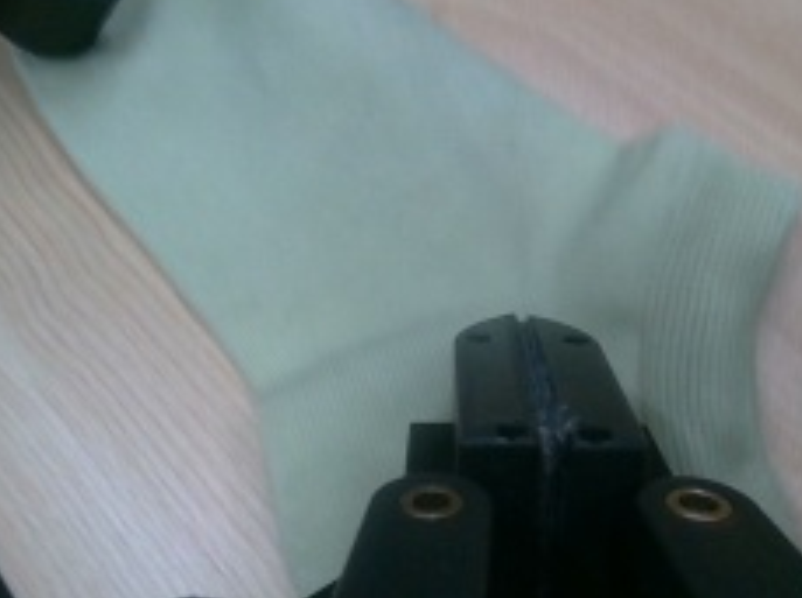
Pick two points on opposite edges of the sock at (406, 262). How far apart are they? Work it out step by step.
True span ≈ 11.1 cm
Endpoints: (155, 262), (782, 262)
Span in pixels = 782 − 155 = 627 px
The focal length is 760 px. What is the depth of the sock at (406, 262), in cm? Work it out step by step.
Depth = focal length × true span / span in pixels = 760 × 11.1 / 627 = 13.5 cm
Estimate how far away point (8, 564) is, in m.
0.122
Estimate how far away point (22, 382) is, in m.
0.134
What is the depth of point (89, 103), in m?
0.156
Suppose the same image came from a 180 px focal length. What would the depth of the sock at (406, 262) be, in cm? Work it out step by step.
Depth = focal length × true span / span in pixels = 180 × 11.1 / 627 = 3.2 cm
